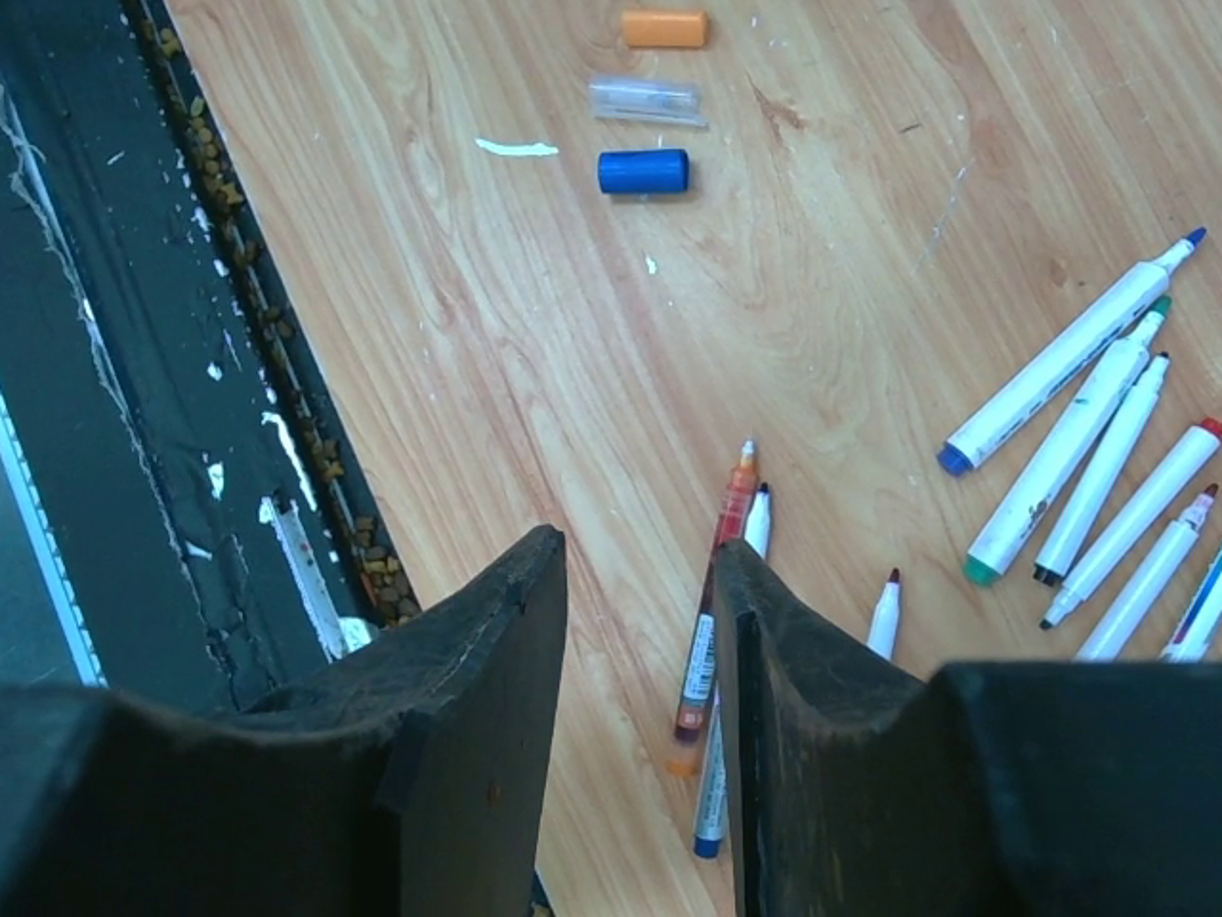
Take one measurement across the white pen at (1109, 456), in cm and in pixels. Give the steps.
True span: about 8.3 cm
Edge pixels: (1042, 583), (1164, 356)
Span in the image = sqrt((1164 - 1042)^2 + (583 - 356)^2) = 258 px
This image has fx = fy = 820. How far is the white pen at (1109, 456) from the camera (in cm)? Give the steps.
Depth = focal length * true span / span in the image = 820 * 8.3 / 258 = 26.4 cm
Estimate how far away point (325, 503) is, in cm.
32.8
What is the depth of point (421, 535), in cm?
31.6
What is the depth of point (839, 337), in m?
0.289
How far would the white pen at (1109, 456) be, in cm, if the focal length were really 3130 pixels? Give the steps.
Depth = focal length * true span / span in the image = 3130 * 8.3 / 258 = 100.7 cm
